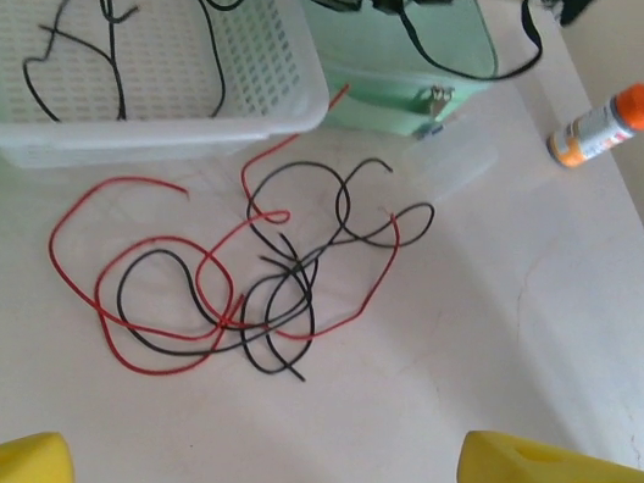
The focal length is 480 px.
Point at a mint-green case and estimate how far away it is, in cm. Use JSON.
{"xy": [398, 95], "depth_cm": 44.9}
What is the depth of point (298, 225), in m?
0.443
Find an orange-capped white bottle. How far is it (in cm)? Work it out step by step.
Position in the image: (612, 123)
Endpoints: (593, 110), (613, 145)
Apparent span = √((613 − 593)² + (145 − 110)²) = 40 px
Physical span ≈ 4.9 cm
Depth = focal length × physical span / apparent span = 480 × 4.9 / 40 = 58.8 cm
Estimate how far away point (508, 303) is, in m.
0.516
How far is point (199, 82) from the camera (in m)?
0.441
